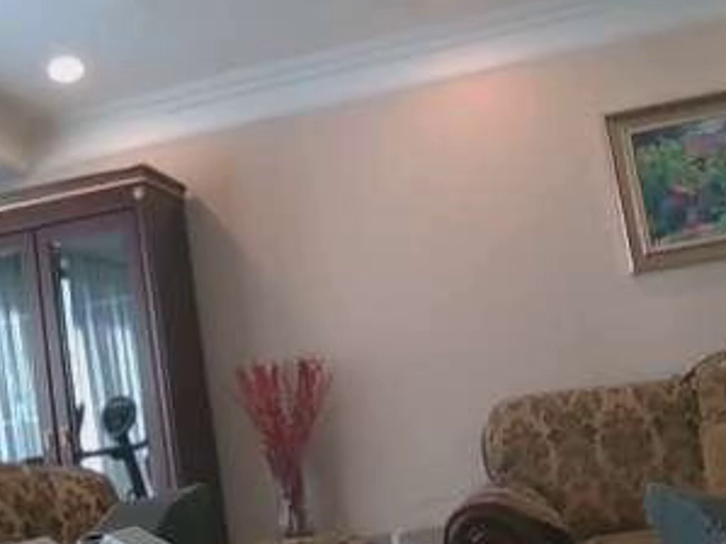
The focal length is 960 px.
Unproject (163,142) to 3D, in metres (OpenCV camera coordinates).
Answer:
(-0.868, -0.565, 4.200)

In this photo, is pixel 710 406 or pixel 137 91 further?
pixel 137 91

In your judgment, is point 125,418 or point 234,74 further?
point 234,74

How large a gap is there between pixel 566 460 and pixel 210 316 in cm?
159.4

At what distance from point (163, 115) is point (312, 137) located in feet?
2.252

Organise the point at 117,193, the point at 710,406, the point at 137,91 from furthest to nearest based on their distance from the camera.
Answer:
the point at 137,91 → the point at 117,193 → the point at 710,406

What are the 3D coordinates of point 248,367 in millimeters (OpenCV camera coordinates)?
(-442, 375, 3725)

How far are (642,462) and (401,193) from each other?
1.428 meters

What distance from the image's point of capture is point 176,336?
376.1 centimetres

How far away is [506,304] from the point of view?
3776 millimetres

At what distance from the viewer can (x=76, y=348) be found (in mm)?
3736

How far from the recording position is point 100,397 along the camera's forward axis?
3697 mm

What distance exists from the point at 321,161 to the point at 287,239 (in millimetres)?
356

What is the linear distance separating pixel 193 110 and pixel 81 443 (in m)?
1.490

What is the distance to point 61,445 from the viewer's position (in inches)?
143.43

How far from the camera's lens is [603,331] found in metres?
3.681

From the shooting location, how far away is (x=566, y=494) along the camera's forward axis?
10.826ft

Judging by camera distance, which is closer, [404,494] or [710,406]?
[710,406]

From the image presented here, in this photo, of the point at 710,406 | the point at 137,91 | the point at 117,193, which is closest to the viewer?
the point at 710,406

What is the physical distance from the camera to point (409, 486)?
3.750 meters

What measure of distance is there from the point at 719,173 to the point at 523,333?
3.187 feet

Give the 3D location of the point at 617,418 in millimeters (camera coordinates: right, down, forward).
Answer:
(896, 518, 3345)

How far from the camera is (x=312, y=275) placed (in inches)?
156.10
